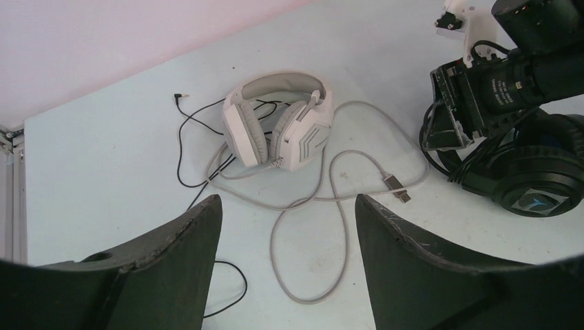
1. If the picture were rotated 90 degrees to the right, would the small black headphones at (528, 174) sit below or above the big ear cup at (286, 118)?
below
2. Which direction, left or right, in the camera's frame, would you tell someone to slide the gripper so it sits level with the padded black ear cup at (556, 126) side to side?
right
3. Cutting a strip off one side of this photo to lose the big ear cup at (286, 118) but keep the padded black ear cup at (556, 126), which side should I cut, right or left?
left
4. Which side, right or left, should the arm veer to deliberately nudge the small black headphones at (528, 174)?
right
